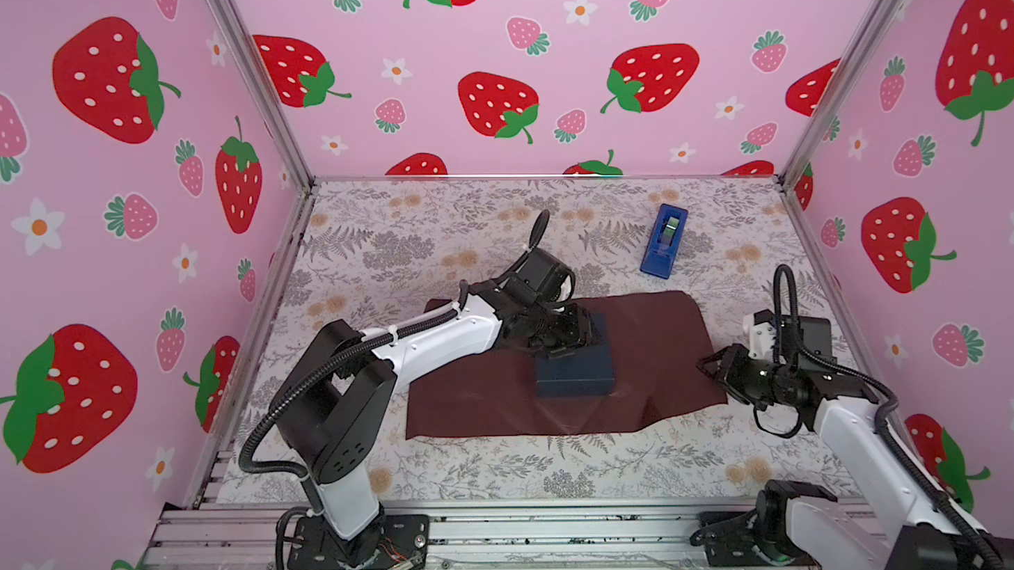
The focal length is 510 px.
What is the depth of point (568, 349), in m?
0.772
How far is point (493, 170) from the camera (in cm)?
126.2
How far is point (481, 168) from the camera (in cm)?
126.6
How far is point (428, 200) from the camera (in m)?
1.202
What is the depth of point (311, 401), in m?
0.485
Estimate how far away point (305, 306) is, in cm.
101.8
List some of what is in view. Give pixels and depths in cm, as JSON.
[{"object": "dark navy gift box", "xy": [568, 376], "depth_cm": 84.1}, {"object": "blue tape dispenser", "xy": [660, 252], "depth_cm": 102.0}]
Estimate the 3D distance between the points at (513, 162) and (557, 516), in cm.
76.2
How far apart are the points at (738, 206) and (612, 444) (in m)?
0.643
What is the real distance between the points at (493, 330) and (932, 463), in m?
0.800
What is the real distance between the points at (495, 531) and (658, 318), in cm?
45.7
